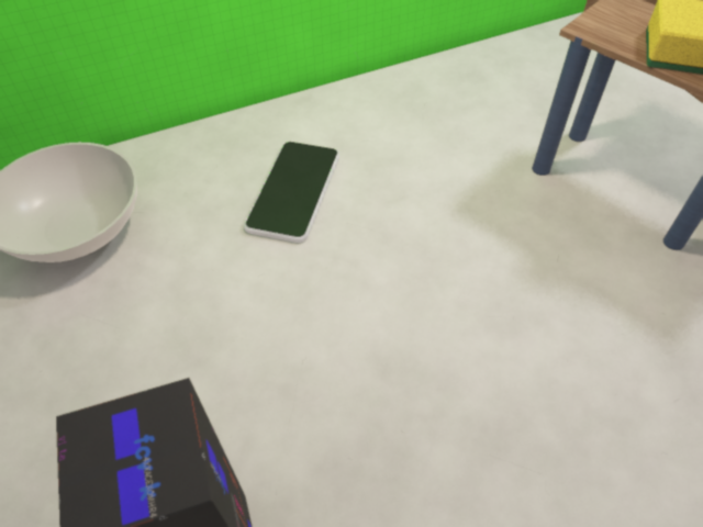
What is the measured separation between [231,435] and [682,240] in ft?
1.610

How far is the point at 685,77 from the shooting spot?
0.531 meters

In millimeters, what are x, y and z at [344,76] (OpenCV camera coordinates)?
(-10, -260, 839)

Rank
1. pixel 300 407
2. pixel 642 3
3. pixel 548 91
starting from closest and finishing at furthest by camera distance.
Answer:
pixel 300 407, pixel 642 3, pixel 548 91

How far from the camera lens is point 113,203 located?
0.678 metres

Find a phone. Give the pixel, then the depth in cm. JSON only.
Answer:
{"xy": [292, 192], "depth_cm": 68.5}

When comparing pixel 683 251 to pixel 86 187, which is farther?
pixel 86 187

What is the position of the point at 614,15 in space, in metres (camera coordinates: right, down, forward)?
(0.259, -0.244, 0.594)

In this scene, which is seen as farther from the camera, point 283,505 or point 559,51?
point 559,51

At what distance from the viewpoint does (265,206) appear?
26.46 inches

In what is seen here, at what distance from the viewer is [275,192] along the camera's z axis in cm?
68.6

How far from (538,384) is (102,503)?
15.24 inches

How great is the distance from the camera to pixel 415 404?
53.4cm

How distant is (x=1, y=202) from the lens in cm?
64.6

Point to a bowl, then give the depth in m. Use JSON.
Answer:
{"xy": [65, 201], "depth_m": 0.684}

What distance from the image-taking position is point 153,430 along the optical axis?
0.306 meters

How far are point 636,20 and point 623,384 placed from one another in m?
0.351

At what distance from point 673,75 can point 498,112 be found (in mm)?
269

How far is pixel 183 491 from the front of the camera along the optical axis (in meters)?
0.287
